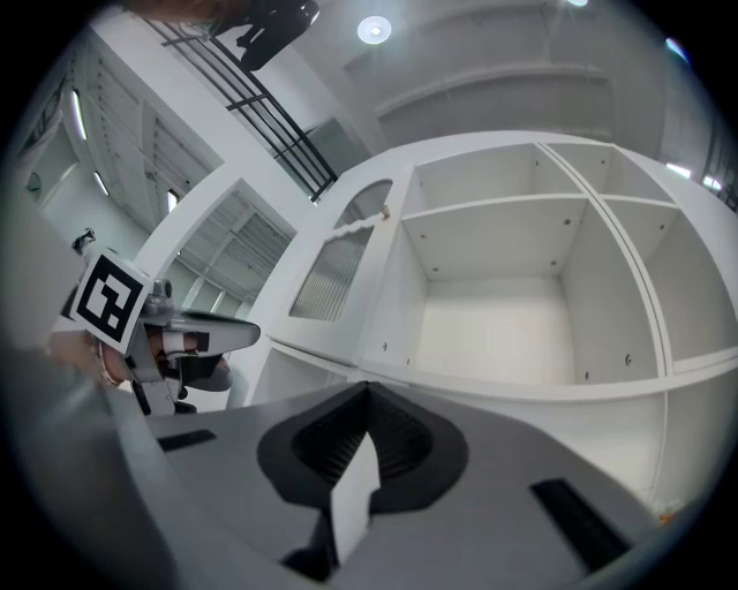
In this image, the depth of pixel (x=364, y=371) is roughly 0.24 m.
Of pixel (x=445, y=358) and pixel (x=301, y=174), the one sitting further away is pixel (x=301, y=174).
The camera depth at pixel (x=360, y=151) is 2.90 m.
The distance between the lens and pixel (x=423, y=339) is 0.45 m.
